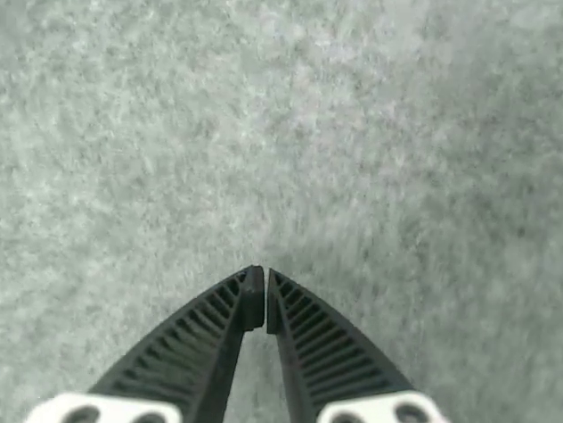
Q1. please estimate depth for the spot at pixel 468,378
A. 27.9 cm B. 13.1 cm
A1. B. 13.1 cm

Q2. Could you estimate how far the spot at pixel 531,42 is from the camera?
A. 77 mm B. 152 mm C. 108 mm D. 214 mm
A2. B. 152 mm

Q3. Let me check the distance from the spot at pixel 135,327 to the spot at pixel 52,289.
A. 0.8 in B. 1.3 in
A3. B. 1.3 in

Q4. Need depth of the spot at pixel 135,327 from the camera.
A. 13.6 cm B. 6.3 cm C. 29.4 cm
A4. A. 13.6 cm

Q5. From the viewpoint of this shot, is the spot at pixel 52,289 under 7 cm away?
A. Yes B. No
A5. B. No

